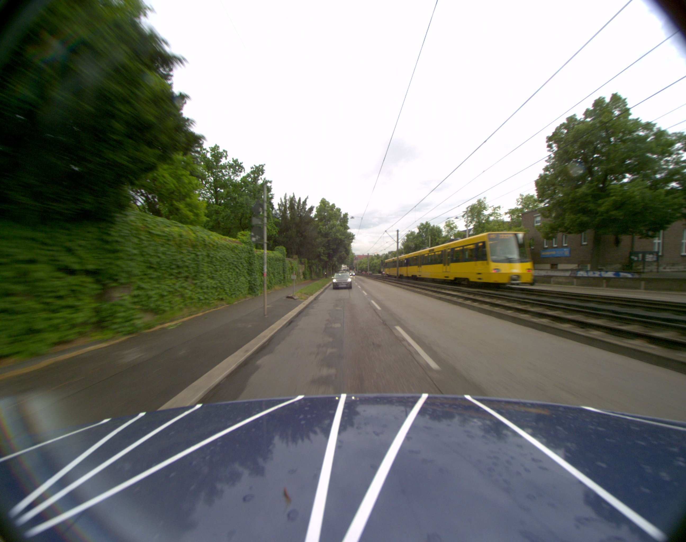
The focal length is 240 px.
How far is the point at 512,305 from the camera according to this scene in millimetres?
9824

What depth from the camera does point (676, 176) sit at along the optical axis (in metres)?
17.4

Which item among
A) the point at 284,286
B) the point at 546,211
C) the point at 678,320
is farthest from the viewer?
the point at 546,211

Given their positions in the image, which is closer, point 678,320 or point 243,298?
point 678,320

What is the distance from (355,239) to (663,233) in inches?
1354

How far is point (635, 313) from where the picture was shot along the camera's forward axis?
7458 millimetres

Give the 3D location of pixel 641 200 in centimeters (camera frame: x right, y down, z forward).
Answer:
(2227, -548, 1804)

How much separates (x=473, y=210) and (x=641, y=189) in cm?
2775

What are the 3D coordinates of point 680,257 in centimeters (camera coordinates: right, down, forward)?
(3483, -167, 2498)

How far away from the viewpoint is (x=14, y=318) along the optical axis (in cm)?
364

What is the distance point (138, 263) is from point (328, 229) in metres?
33.7

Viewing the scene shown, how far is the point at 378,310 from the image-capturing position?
9.92 meters

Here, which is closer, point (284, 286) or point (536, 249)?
point (536, 249)

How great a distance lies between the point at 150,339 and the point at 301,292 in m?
9.92

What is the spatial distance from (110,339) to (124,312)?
57cm

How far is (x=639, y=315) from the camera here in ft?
23.3

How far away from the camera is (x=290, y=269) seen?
2453cm

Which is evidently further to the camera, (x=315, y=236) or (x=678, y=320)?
(x=315, y=236)

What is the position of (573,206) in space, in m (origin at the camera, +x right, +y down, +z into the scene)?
(19.81, -5.77, 20.86)

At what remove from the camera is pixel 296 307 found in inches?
433

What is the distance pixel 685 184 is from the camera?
17746 mm

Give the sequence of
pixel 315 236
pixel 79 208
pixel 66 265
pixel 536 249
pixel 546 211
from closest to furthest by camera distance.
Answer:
pixel 79 208, pixel 66 265, pixel 536 249, pixel 546 211, pixel 315 236

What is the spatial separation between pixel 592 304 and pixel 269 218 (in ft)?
104
